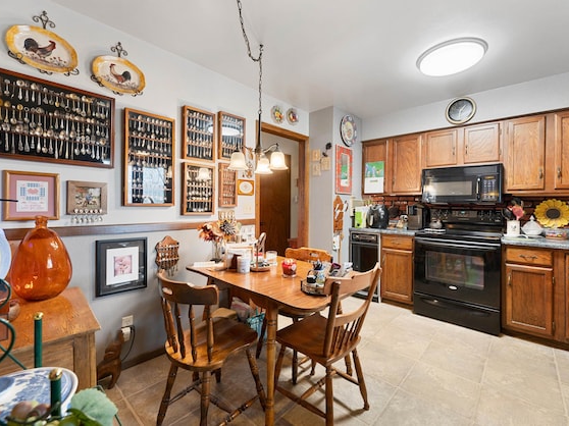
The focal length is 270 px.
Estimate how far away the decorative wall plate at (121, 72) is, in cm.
194.1
